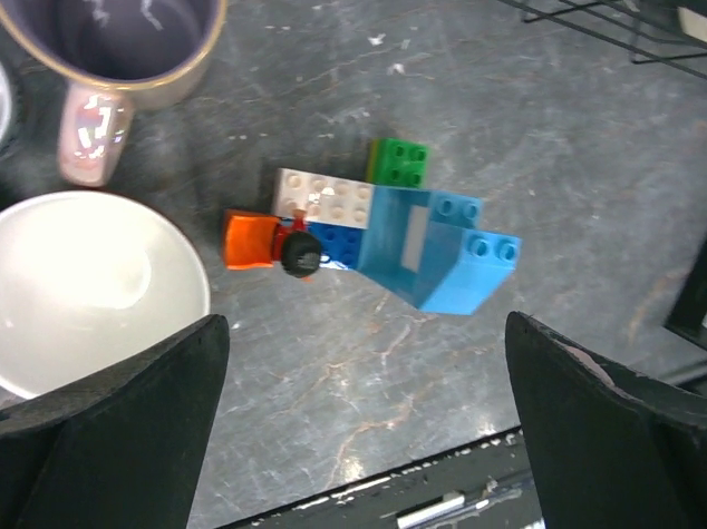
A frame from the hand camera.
Input: Are the gripper fingertips closer than 0.44 meters to the pink-beige mug?
Output: Yes
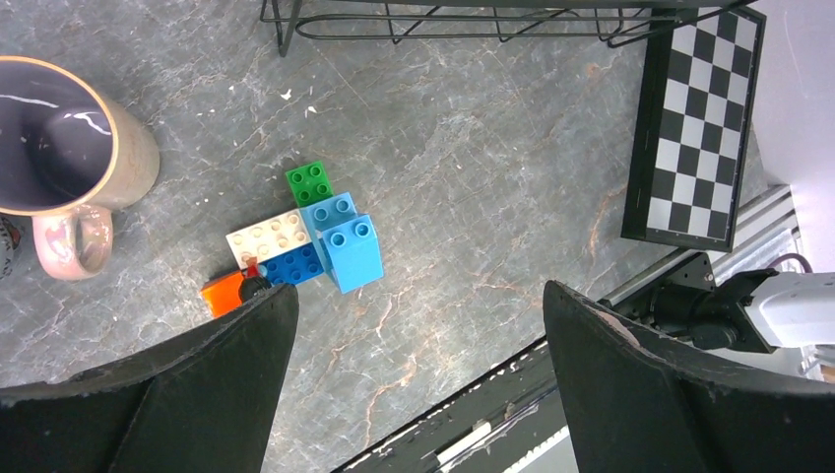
Input: Are the gripper fingertips closer than 0.65 meters to the cream mug?
Output: Yes
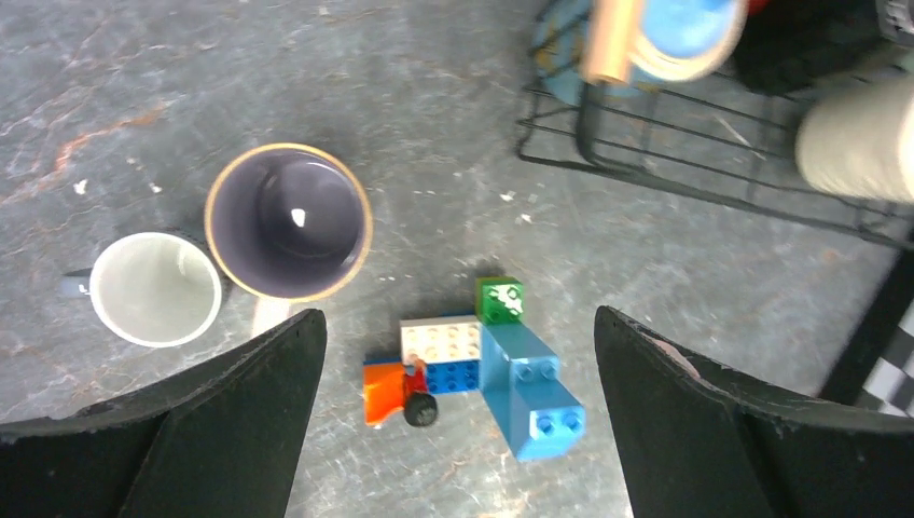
Input: Are the gripper fingertips closer than 0.1 meters to the black mug?
Output: No
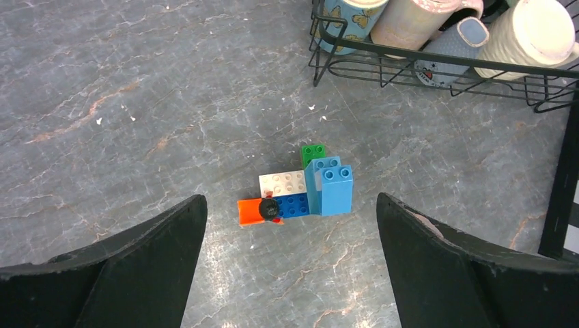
Input: Are the gripper fingertips closer than 0.21 meters to the cream mug near (531, 41)?
Output: No
